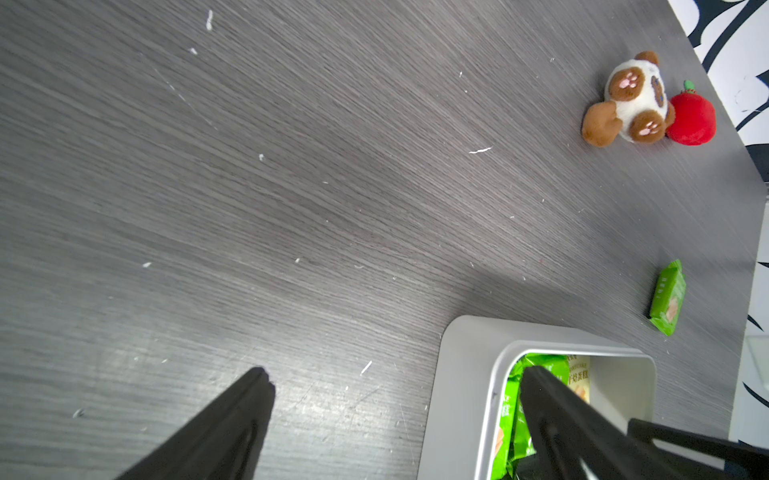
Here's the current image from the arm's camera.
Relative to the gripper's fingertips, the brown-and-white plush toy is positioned 0.24 metres to the right, 0.07 metres up and 0.22 metres forward.
